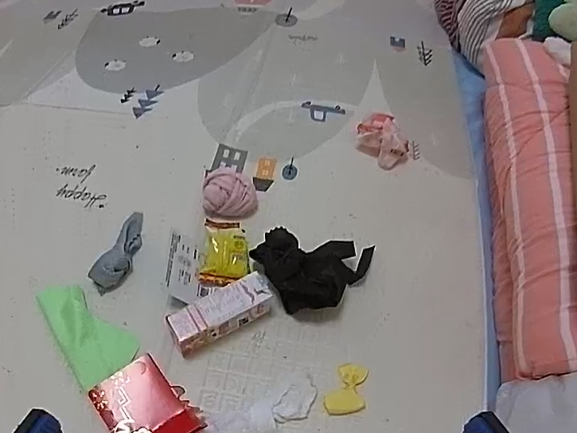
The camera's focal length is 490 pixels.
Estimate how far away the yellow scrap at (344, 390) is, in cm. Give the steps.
True size ≈ 6.0 cm
Edges: (343, 415), (347, 364)
Size in pixels = √((347 − 343)² + (415 − 364)²) = 51 px
Depth = focal length × true size / size in pixels = 490 × 6.0 / 51 = 57.6 cm
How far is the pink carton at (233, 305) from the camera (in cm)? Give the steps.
True size ≈ 12.3 cm
Edges: (172, 336), (270, 287)
Size in pixels = √((270 − 172)² + (336 − 287)²) = 110 px
Depth = focal length × true size / size in pixels = 490 × 12.3 / 110 = 54.8 cm
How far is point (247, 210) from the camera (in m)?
0.658
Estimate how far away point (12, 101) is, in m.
0.800
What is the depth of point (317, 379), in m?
0.561
